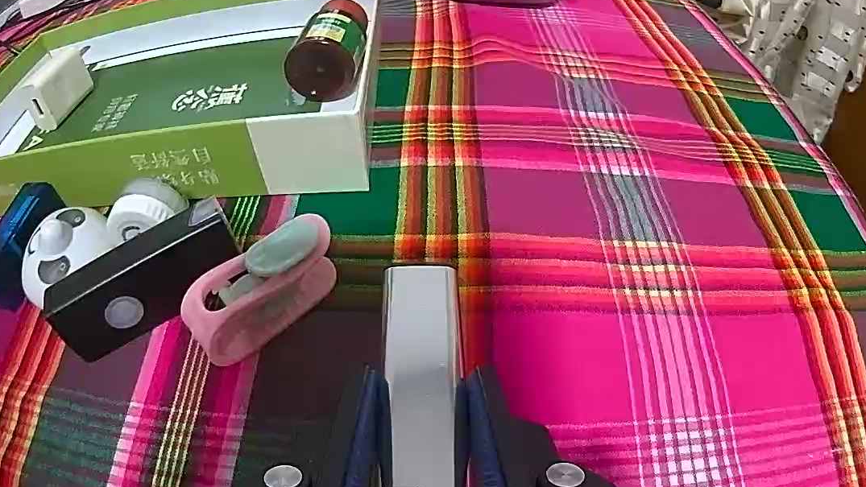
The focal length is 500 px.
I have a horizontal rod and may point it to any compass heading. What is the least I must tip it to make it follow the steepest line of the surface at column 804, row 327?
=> about 0 deg
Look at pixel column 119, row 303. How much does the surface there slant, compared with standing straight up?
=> about 12 deg
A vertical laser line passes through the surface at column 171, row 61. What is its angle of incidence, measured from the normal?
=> about 3 deg
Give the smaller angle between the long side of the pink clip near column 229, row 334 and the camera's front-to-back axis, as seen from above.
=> about 50 deg
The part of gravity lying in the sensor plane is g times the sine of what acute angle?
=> about 40 deg
